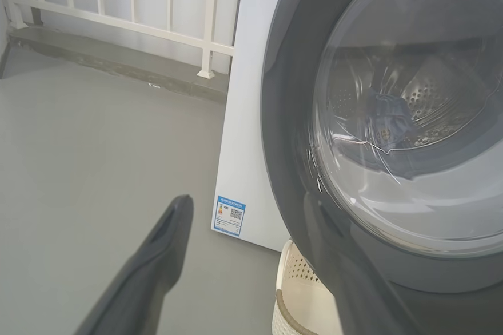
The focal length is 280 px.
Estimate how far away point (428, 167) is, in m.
0.48
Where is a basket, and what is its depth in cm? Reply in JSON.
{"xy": [316, 316], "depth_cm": 55.2}
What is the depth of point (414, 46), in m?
0.41
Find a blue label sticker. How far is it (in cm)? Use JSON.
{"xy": [230, 208], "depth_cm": 61.4}
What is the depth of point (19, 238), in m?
0.57
